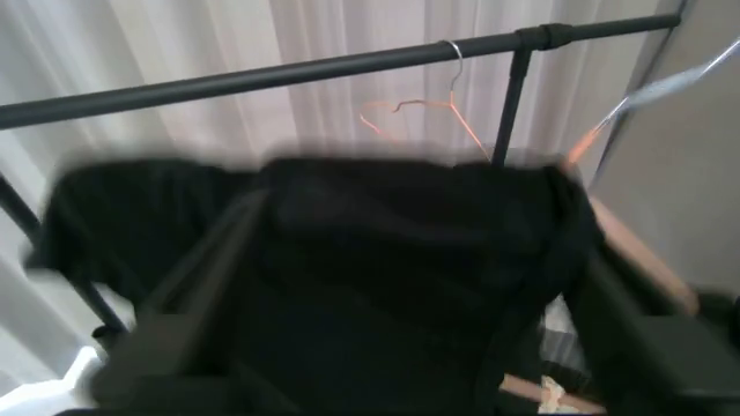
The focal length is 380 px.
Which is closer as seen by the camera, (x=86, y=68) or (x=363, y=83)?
(x=86, y=68)

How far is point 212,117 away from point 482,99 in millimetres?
820

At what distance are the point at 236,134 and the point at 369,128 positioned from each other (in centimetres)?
39.0

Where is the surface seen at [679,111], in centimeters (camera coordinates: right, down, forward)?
(107.2, -33.9, 126.9)

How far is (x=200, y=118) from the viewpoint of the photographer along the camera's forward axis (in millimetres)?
981

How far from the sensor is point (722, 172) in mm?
1189

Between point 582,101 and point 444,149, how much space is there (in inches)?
21.66

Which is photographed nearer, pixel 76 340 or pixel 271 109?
pixel 271 109

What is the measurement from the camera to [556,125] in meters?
1.371

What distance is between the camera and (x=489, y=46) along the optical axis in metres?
0.474

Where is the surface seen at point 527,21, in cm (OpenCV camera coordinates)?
(46.3, -53.9, 106.2)

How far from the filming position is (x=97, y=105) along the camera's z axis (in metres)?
0.370

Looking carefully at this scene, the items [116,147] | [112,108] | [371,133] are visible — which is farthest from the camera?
[371,133]

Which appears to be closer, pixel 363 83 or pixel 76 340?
pixel 363 83

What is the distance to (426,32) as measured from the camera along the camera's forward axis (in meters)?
1.007

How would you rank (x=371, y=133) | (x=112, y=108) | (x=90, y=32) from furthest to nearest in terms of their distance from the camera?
(x=371, y=133) > (x=90, y=32) > (x=112, y=108)

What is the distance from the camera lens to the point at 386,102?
1.119 metres

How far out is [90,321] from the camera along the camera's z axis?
4.243 feet

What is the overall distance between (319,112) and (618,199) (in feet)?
4.149

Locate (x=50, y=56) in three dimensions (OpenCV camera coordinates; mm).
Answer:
(-664, -327, 792)

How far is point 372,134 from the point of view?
1.176 m

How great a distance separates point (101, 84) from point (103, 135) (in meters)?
0.136

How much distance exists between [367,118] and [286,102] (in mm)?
246
